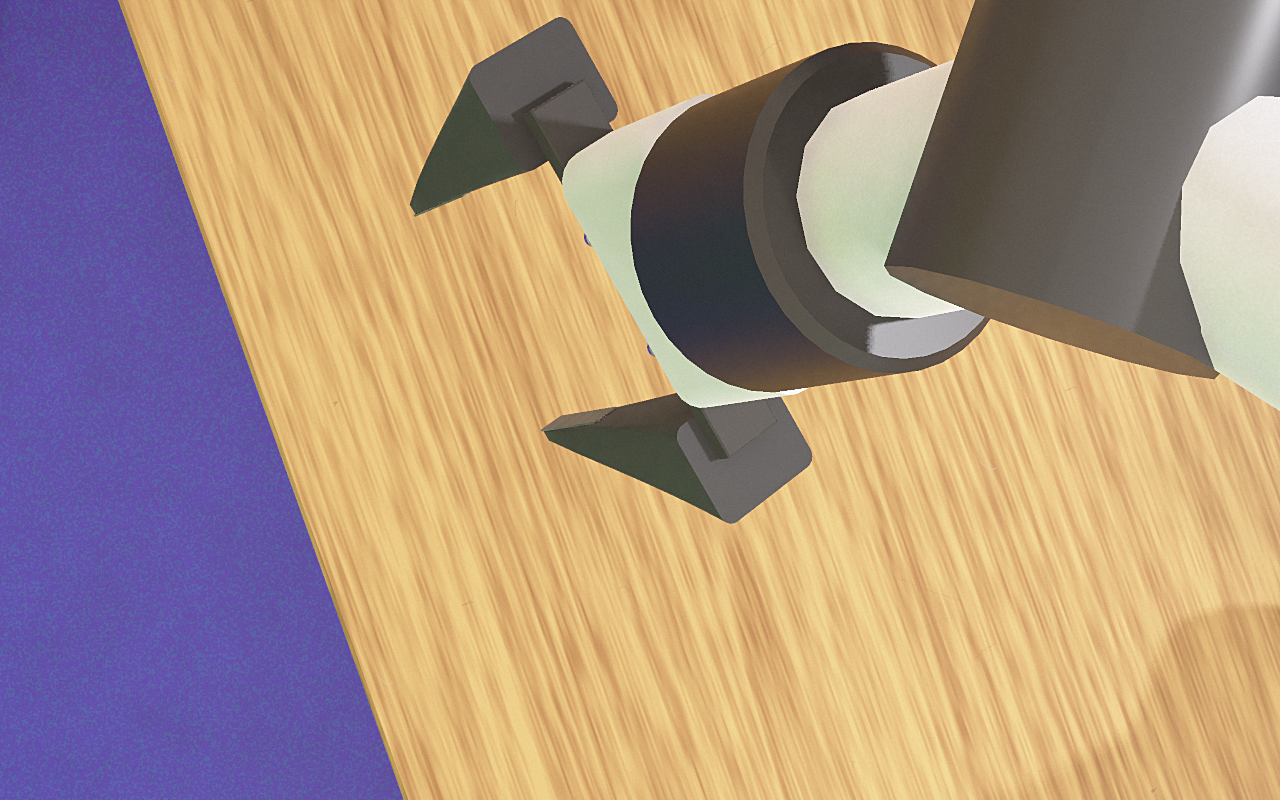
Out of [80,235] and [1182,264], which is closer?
[1182,264]

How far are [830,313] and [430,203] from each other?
0.208 meters

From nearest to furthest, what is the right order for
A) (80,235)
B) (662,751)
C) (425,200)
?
(425,200) < (662,751) < (80,235)

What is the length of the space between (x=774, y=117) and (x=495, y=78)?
11.8 cm

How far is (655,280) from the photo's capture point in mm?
465

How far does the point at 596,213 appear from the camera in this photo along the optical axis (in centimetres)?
51.1

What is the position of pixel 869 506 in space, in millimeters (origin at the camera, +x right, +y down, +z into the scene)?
(85, 39, 739)

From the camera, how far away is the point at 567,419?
2.065ft

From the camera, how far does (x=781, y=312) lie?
43.0 cm

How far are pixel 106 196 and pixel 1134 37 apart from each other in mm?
1204

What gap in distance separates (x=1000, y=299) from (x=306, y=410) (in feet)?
1.365

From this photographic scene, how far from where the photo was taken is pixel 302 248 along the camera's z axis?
2.424ft

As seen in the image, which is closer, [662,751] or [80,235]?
[662,751]

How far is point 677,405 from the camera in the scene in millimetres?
568

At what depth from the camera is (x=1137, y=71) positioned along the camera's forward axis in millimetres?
348

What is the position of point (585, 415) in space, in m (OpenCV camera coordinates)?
(-0.017, 0.005, 0.620)

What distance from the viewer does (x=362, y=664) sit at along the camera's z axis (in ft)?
2.427

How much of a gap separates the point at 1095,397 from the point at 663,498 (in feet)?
0.538

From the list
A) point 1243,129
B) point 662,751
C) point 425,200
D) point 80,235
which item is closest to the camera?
point 1243,129

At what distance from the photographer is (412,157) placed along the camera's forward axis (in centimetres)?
73.9

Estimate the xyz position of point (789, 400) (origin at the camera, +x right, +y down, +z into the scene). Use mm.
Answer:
(55, 0, 739)

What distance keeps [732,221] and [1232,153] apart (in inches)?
4.66
